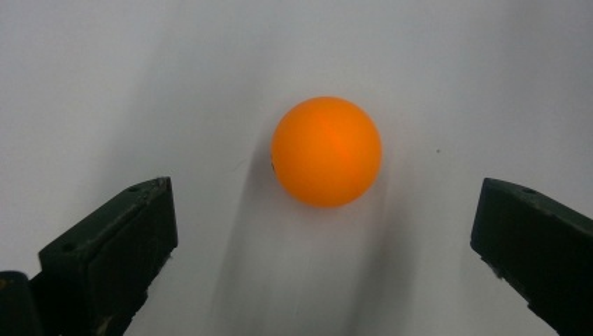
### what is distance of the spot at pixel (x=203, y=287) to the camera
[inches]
Roughly 4.9 in from the viewpoint.

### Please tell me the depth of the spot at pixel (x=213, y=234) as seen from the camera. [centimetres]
Around 12.9 cm.

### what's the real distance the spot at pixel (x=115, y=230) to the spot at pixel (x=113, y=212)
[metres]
0.007 m or so.

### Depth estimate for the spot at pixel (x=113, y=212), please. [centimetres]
I'd estimate 6.8 cm.

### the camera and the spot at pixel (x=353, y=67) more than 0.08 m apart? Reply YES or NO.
YES.

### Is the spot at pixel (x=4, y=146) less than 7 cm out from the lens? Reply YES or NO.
NO.

